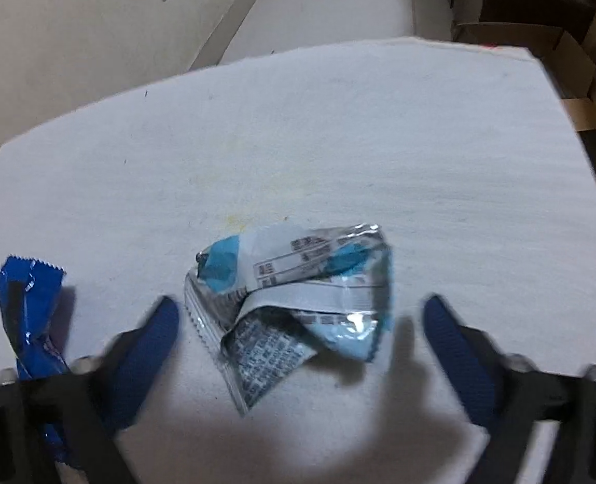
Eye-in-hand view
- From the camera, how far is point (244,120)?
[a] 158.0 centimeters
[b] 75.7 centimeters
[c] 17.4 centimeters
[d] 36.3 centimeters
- [c] 17.4 centimeters
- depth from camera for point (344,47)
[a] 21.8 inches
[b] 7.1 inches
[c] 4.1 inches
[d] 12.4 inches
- [b] 7.1 inches
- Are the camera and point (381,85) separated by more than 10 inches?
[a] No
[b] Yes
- [a] No
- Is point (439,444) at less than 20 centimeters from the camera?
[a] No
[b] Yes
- [b] Yes
